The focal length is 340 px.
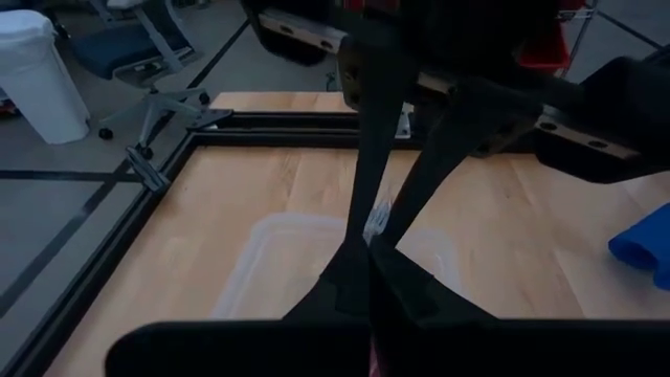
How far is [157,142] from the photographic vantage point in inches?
75.68

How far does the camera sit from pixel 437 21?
0.415 feet

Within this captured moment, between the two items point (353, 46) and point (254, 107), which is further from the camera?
point (254, 107)

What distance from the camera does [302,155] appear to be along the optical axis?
509 mm

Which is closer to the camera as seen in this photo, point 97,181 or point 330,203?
point 330,203

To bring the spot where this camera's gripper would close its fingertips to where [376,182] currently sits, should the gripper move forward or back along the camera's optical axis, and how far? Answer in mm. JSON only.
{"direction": "forward", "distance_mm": 23}

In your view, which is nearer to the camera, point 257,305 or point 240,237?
point 257,305

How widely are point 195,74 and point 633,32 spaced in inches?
145.40

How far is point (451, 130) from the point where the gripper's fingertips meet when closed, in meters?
0.06

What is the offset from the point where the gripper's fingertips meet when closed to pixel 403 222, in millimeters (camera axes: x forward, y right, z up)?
(23, 16, 7)

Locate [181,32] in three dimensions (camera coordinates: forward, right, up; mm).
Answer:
(1719, -796, 810)

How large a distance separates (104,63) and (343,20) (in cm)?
185.0

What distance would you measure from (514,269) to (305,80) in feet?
7.84

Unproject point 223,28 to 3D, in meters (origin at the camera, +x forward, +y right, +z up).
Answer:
(3.467, -1.172, 1.675)

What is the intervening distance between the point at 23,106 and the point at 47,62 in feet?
0.94

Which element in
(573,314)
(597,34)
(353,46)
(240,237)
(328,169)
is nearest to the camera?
(353,46)

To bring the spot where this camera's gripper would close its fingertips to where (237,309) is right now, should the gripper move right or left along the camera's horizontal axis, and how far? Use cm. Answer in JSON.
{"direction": "left", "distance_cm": 10.8}

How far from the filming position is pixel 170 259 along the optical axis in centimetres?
37.5

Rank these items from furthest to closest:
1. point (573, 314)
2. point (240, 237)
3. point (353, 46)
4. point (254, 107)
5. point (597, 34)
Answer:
point (597, 34)
point (254, 107)
point (240, 237)
point (573, 314)
point (353, 46)

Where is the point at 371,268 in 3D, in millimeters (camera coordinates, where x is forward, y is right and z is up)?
(81, 8, -19)

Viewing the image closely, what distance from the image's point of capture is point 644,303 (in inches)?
12.56

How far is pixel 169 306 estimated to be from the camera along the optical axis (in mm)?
333

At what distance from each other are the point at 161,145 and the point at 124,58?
485 millimetres

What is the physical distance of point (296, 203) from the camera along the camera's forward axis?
43.4 cm

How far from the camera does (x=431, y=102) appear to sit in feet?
0.50

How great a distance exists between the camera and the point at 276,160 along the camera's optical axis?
1.649 ft

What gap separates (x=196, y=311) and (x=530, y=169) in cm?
45.4
